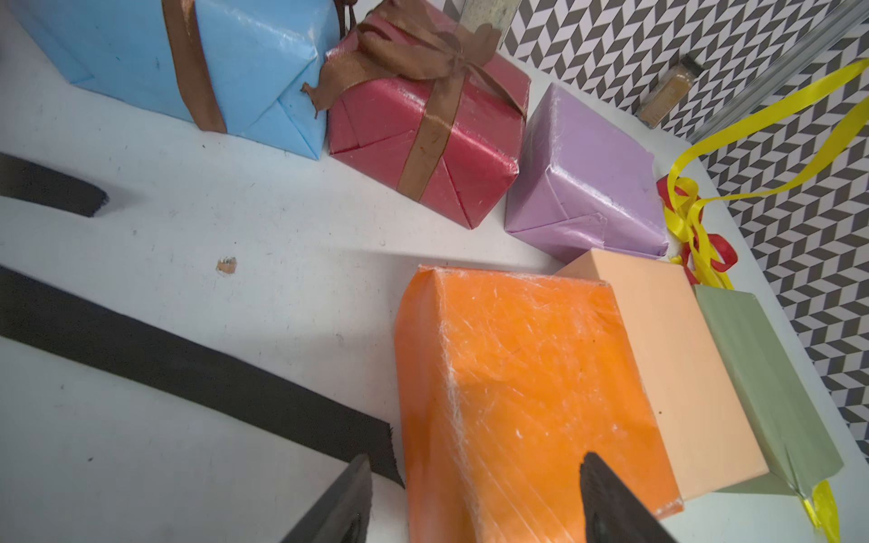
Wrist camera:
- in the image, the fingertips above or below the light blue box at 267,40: Below.
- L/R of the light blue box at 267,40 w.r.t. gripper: Left.
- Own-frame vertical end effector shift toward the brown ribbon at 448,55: Up.
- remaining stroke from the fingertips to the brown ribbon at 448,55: 0.213 metres.
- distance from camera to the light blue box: 0.171 metres.
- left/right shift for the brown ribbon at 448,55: 0.003 metres left.
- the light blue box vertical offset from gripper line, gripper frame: 0.125 metres up.
